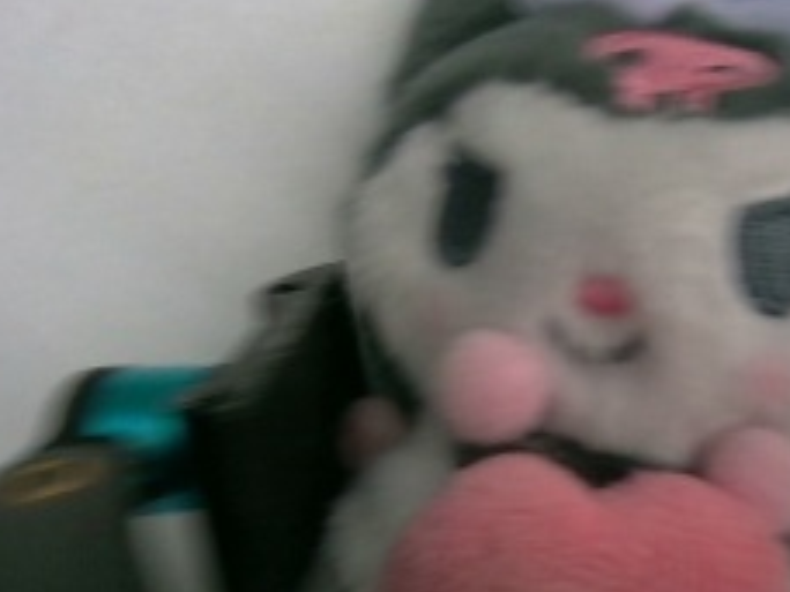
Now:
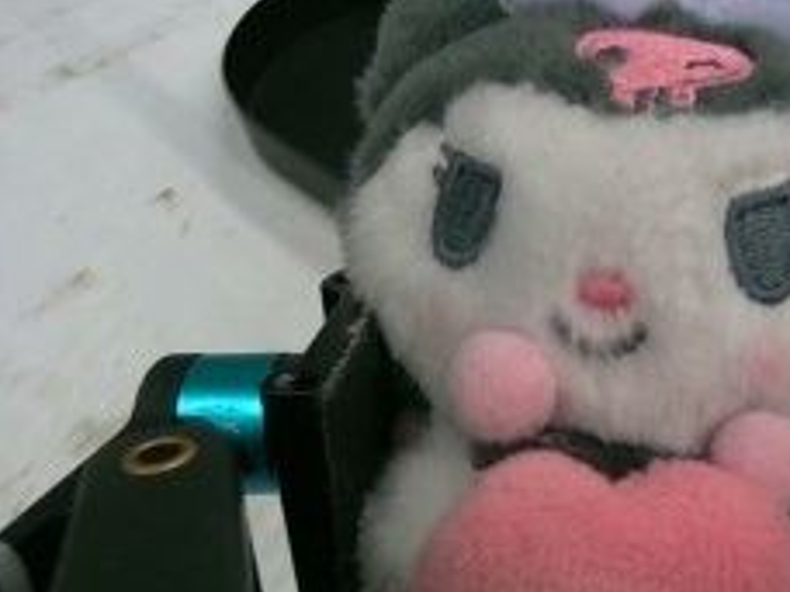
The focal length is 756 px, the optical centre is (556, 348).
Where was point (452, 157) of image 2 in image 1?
moved
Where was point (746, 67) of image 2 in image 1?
moved
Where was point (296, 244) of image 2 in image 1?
out of view
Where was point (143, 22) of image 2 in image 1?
out of view
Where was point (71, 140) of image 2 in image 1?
out of view
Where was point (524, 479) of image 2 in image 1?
moved
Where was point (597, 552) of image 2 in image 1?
moved
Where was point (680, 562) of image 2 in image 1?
moved
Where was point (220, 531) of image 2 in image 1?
on the gripper
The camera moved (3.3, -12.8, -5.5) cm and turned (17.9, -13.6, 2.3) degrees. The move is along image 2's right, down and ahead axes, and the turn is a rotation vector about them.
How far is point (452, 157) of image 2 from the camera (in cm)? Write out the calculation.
Same point in image 1: it moved, so can't triangulate
Depth ≈ 8.6 cm
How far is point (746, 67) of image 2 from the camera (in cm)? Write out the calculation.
Same point in image 1: it moved, so can't triangulate
Depth ≈ 8.8 cm
